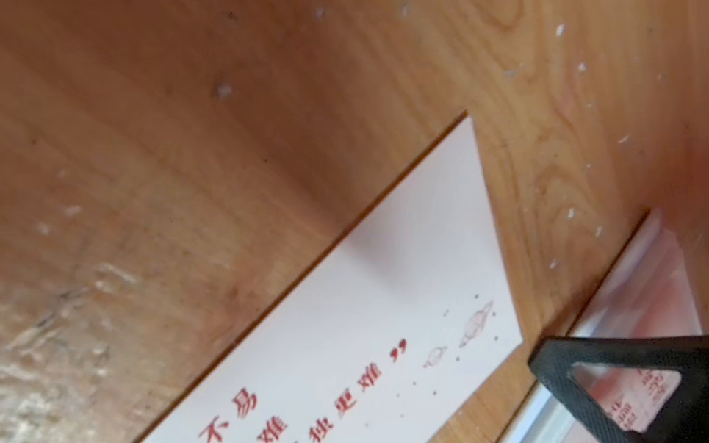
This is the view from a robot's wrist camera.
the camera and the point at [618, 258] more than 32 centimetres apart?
No

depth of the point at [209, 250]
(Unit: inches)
Approx. 4 inches

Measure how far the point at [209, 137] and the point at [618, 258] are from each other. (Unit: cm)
Approx. 20 centimetres

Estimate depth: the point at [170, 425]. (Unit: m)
Approx. 0.10 metres

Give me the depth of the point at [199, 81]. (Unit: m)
Approx. 0.08 metres

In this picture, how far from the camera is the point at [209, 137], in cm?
Approx. 9 centimetres

